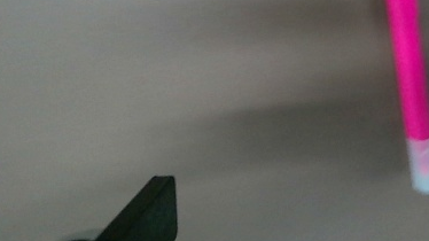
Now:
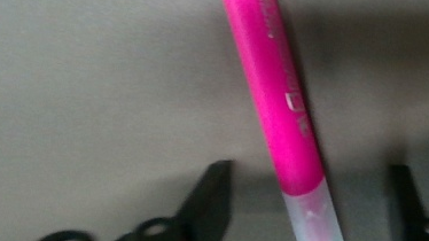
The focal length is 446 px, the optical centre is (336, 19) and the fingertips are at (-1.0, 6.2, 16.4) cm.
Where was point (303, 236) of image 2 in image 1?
[416, 163]
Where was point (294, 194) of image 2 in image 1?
[416, 140]
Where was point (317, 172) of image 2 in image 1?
out of view
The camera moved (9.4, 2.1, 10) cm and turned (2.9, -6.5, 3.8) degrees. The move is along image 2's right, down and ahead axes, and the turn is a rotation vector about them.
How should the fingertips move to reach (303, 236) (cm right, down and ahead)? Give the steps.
Same point in image 1: (416, 163)
Lens distortion: small
Without the rotation = (416, 163) rotated by (-2.9, 6.5, -3.8) degrees = (482, 185)
Shift in x = 482 - 303 = 179 px
Pixels from centre = 482 - 336 = 146 px
Depth = (focal length * move right - pixels from centre * move ahead) / shift = (446 * 9.4 - 146 * 10) / 179 = (4192.4 - 1460) / 179 = 2732.4 / 179 = 15.3 cm
Right of the camera = (x - centre x) * depth / focal length = (303 - 336) * 15.3 / 446 = -1.1 cm
Down from the camera = (y - centre y) * depth / focal length = (236 - 19) * 15.3 / 446 = 7.4 cm
Offset = (right, down, depth) - fingertips = (-1.1, 7.4, 15.3) - (-1.0, 6.2, 16.4) = (-0.1, 1.2, -1.1) cm
If I closed now, would that point be between the fingertips? maybe
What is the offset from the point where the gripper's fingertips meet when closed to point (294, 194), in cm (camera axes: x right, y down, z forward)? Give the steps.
Same point in image 1: (416, 140)
Lens distortion: small
Without the rotation = (416, 140) rotated by (-2.9, 6.5, -3.8) degrees = (480, 161)
Shift in x = 480 - 294 = 186 px
Pixels from centre = 480 - 336 = 144 px
Depth = (focal length * move right - pixels from centre * move ahead) / shift = (446 * 9.4 - 144 * 10) / 186 = (4192.4 - 1440) / 186 = 2752.4 / 186 = 14.8 cm
Right of the camera = (x - centre x) * depth / focal length = (294 - 336) * 14.8 / 446 = -1.4 cm
Down from the camera = (y - centre y) * depth / focal length = (194 - 19) * 14.8 / 446 = 5.8 cm
Offset = (right, down, depth) - fingertips = (-1.4, 5.8, 14.8) - (-1.0, 6.2, 16.4) = (-0.4, -0.4, -1.6) cm
If I closed now, would that point be between the fingertips? yes
